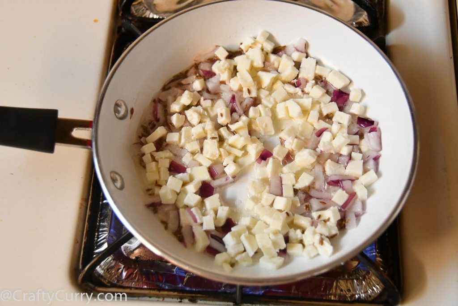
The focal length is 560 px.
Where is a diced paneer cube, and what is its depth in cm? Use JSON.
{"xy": [200, 238], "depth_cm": 42.6}
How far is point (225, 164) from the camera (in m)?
0.46
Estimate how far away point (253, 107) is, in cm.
47.9
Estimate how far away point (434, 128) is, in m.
0.46
